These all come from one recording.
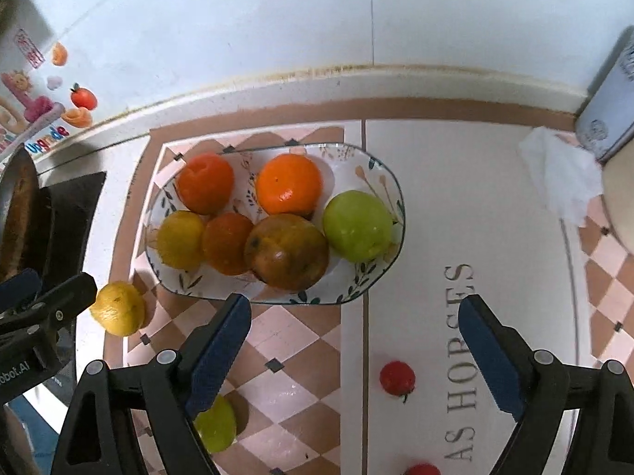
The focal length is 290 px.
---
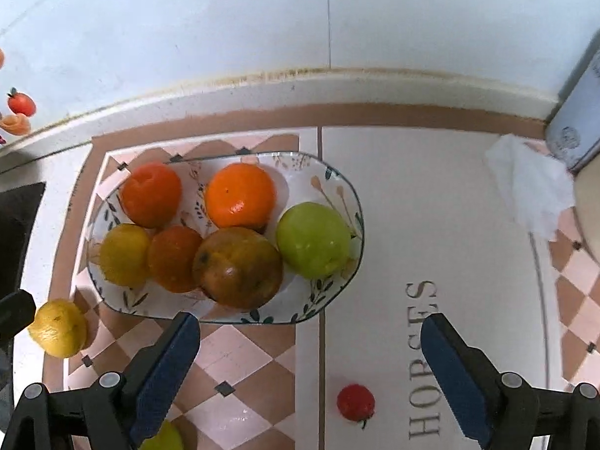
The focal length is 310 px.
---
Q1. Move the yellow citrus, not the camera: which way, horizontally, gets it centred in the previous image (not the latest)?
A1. right

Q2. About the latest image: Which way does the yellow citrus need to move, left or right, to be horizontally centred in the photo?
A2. right

